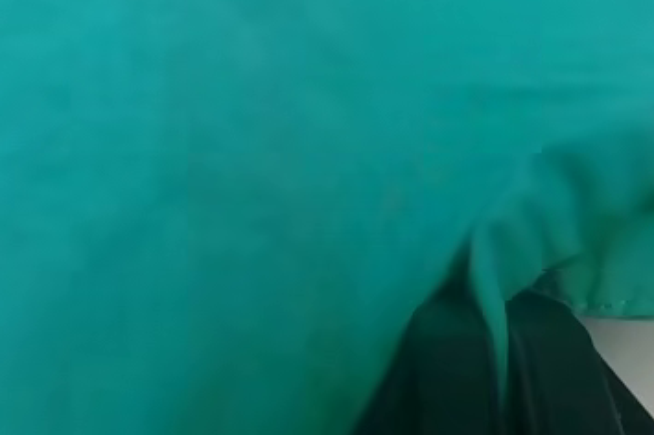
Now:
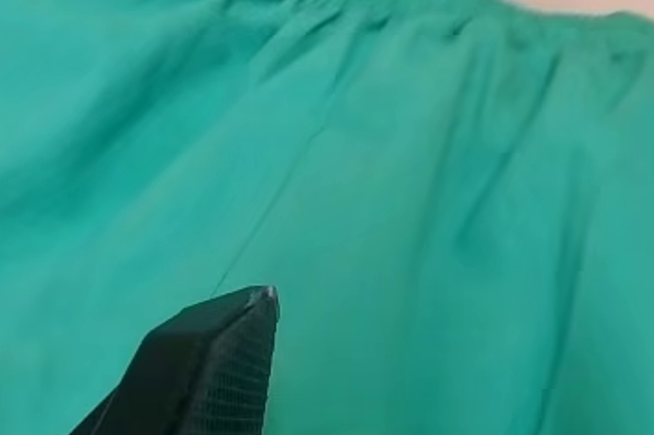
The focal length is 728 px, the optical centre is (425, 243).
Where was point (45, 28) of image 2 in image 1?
out of view
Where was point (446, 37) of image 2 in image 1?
out of view
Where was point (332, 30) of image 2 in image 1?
out of view
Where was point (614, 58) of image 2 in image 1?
out of view
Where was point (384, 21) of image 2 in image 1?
out of view
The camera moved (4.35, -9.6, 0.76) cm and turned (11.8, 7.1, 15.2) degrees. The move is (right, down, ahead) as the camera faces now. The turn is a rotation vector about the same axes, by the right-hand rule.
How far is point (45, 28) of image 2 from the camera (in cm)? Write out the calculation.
Same point in image 1: out of view, so can't triangulate
Estimated depth ~ 22.1 cm
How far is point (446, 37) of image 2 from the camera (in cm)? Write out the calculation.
Same point in image 1: out of view, so can't triangulate
Estimated depth ~ 22.4 cm
